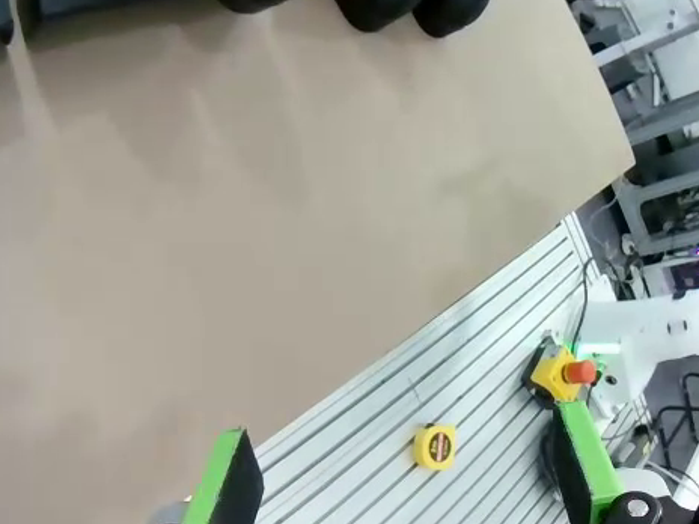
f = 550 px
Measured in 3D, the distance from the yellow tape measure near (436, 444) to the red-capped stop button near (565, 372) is 25.2 cm.
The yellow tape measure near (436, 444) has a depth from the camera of 68.5 cm.
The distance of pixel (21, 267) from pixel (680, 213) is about 290.8 cm.
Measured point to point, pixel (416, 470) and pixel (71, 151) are 55.9 cm apart.
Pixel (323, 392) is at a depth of 47.4 cm.
